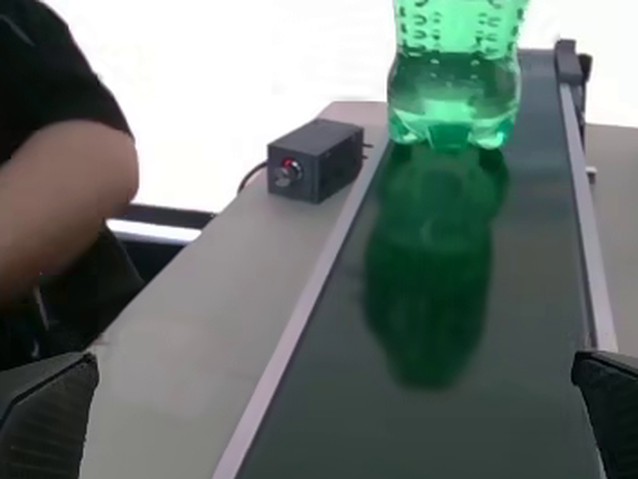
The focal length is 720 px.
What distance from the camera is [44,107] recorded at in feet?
1.732

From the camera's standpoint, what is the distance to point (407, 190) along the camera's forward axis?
32.4cm

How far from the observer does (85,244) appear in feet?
1.554

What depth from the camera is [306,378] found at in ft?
0.657

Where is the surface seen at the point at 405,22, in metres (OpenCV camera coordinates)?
(0.041, -0.104, 0.357)

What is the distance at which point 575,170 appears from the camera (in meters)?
0.342

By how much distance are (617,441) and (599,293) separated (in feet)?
0.511

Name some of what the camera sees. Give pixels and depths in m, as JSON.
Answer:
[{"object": "bottle", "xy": [467, 8], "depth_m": 0.336}]

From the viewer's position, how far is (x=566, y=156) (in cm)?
35.8

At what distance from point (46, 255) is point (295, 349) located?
274mm

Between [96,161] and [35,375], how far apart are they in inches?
17.38

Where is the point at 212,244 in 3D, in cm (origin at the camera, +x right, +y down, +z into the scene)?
(-6.4, 0.4, 42.8)

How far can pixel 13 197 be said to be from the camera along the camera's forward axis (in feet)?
1.436

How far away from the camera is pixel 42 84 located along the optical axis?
528 mm

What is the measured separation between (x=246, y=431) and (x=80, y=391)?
0.093 meters
